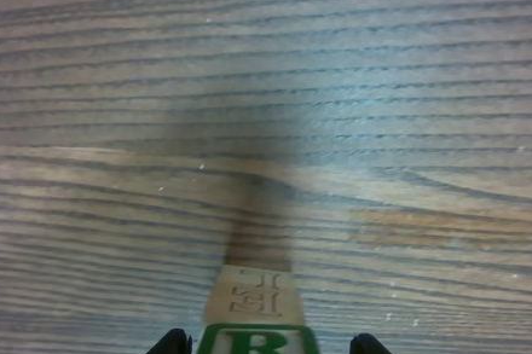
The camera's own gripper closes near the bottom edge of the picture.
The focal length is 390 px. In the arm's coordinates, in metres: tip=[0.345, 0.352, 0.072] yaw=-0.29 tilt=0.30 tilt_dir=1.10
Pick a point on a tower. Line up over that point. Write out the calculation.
Tower: pixel (256, 294)
Where the gripper would land: (280, 352)
Offset right in the image: about -0.006 m
Offset up in the image: about 0.000 m
Image right, in the arm's axes = (cos(yaw), sin(yaw)) = (cos(-0.29), sin(-0.29)) = (0.958, -0.286)
Image up, in the arm's axes = (-sin(yaw), cos(yaw)) = (0.286, 0.958)
Move = offset right * image right + offset up * image up = -0.006 * (0.958, -0.286) + 0.000 * (0.286, 0.958) = (-0.006, 0.002) m
New position = tip + move = (0.345, 0.352) + (-0.006, 0.002) = (0.339, 0.354) m
Length of the move = sqrt((-0.006)^2 + 0.002^2) = 0.006 m
Lined up before the move (within 0.02 m)? 0.006 < 0.02, so yes
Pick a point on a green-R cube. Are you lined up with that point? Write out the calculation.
Green-R cube: pixel (256, 353)
Where the gripper would land: (280, 352)
Offset right in the image: about -0.005 m
Offset up in the image: about 0.000 m
Image right, in the arm's axes = (cos(yaw), sin(yaw)) = (cos(-0.29), sin(-0.29)) = (0.958, -0.286)
Image up, in the arm's axes = (-sin(yaw), cos(yaw)) = (0.286, 0.958)
Move = offset right * image right + offset up * image up = -0.005 * (0.958, -0.286) + 0.000 * (0.286, 0.958) = (-0.005, 0.001) m
New position = tip + move = (0.345, 0.352) + (-0.005, 0.001) = (0.340, 0.353) m
Length of the move = sqrt((-0.005)^2 + 0.001^2) = 0.005 m
Lined up (within 0.02 m)? 0.005 < 0.02, so yes
